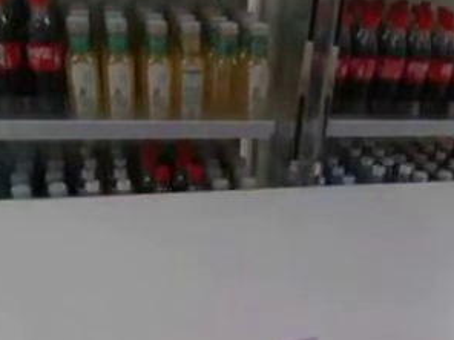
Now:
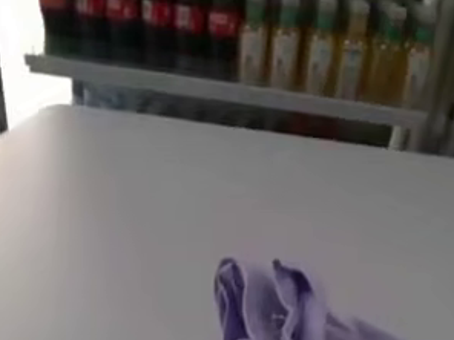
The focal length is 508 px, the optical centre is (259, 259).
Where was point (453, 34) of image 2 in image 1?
[285, 44]
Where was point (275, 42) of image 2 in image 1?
[108, 71]
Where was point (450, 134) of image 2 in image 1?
[300, 137]
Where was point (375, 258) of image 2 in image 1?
[295, 339]
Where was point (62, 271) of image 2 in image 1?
out of view
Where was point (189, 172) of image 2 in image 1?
[67, 275]
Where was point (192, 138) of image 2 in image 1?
[56, 224]
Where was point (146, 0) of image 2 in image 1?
out of view
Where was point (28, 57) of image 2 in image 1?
out of view
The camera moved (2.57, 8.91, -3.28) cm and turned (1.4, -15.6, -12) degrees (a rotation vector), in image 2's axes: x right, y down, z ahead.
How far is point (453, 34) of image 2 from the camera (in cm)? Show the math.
Match in image 1: (285, 44)
Lens distortion: small
Corrected for the turn = (285, 44) rotated by (-1.4, 15.6, 12) degrees = (474, 71)
Disparity in y = 71 − 34 = 37 px
Pixels from centre = 71 − 259 = -188 px
Depth = (focal length × move down − pixels from centre × move ahead) ÷ disparity = (508 × 8.91 − (-188) × (-3.28)) ÷ 37 = (4526.28 − 616.64) ÷ 37 = 3909.64 ÷ 37 = 105.7 cm
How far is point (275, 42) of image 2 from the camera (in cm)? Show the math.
Match in image 1: (108, 71)
Lens distortion: small
Corrected for the turn = (108, 71) rotated by (-1.4, 15.6, 12) degrees = (289, 79)
Disparity in y = 79 − 42 = 37 px
Pixels from centre = 79 − 259 = -180 px
Depth = (focal length × move down − pixels from centre × move ahead) ÷ disparity = (508 × 8.91 − (-180) × (-3.28)) ÷ 37 = (4526.28 − 590.4) ÷ 37 = 3935.88 ÷ 37 = 106.4 cm
